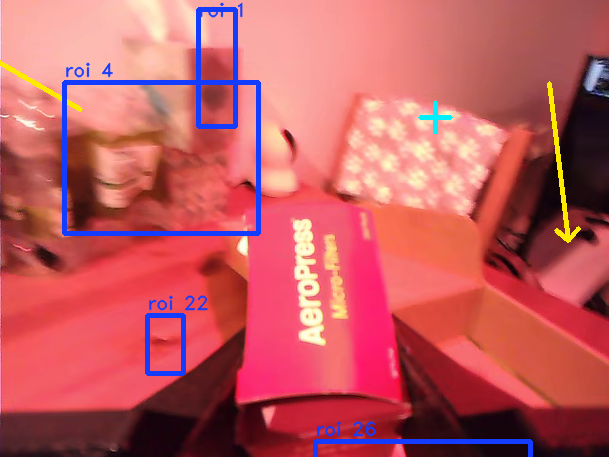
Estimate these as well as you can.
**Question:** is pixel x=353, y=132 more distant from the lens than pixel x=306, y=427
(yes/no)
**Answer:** Yes

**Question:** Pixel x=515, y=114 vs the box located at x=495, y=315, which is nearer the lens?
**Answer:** The box located at x=495, y=315

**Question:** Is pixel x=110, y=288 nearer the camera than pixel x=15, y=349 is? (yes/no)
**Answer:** No

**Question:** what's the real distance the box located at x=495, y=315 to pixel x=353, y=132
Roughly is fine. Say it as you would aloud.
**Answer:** Forty-eight centimetres

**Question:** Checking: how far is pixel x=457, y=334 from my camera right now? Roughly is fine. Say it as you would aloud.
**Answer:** Forty-three centimetres

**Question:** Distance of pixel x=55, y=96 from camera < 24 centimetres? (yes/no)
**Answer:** No

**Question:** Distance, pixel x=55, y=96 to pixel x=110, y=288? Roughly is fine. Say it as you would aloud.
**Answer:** Twenty-two centimetres

